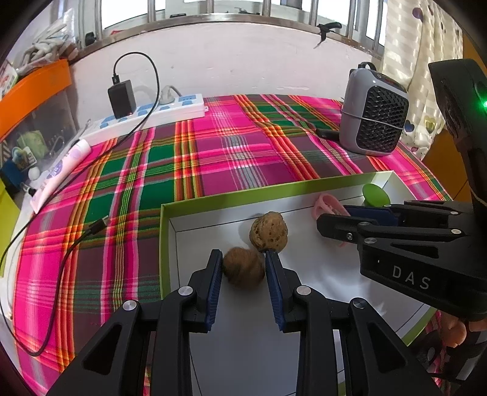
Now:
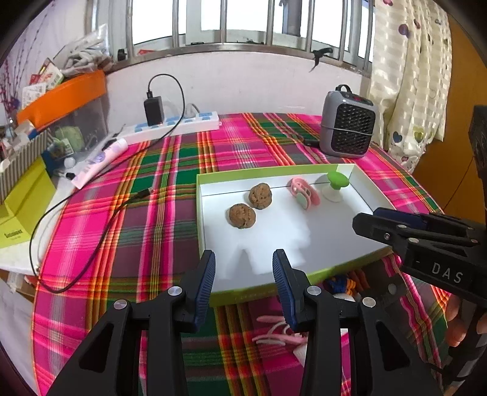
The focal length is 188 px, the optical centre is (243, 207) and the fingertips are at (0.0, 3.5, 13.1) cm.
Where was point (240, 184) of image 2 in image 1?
[233, 211]
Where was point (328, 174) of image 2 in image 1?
[363, 188]
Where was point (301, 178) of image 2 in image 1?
[329, 194]
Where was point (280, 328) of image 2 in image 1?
out of view
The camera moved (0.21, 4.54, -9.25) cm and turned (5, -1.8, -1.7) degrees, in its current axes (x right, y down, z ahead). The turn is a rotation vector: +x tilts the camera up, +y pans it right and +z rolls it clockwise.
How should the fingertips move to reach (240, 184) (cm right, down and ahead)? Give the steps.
Match in image 1: (233, 211)
Lens distortion: small
Without the rotation = (233, 211) rotated by (-5, 1.8, 1.7) degrees = (239, 227)
Parallax in y = 227 − 184 = 43 px
Pixels from centre = 227 − 207 = 20 px
Depth = (focal length × move down − pixels from centre × move ahead) ÷ parallax = (188 × 4.54 − 20 × (-9.25)) ÷ 43 = (853.52 − (-185)) ÷ 43 = 1038.52 ÷ 43 = 24.2 cm
Right of the camera = (x − centre x) × depth ÷ focal length = (240 − 243) × 24.2 ÷ 188 = -0.4 cm
Down from the camera = (y − centre y) × depth ÷ focal length = (184 − 207) × 24.2 ÷ 188 = -3.0 cm
Offset = (right, down, depth) − fingertips = (-0.4, -3.0, 24.2) − (0.0, 3.5, 13.1) = (-0.4, -6.5, 11.1) cm
Is that point where the fingertips would close? no
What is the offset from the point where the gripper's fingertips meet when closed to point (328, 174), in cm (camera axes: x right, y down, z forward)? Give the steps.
Match in image 1: (363, 188)
Lens distortion: too large to triangulate
Estimated depth ≈ 23.4 cm
Right of the camera ≈ 11.5 cm
Down from the camera ≈ -4.4 cm
Offset = (right, down, depth) − fingertips = (11.5, -4.4, 23.4) − (0.0, 3.5, 13.1) = (11.5, -7.9, 10.3) cm
Is that point where the fingertips would close? no
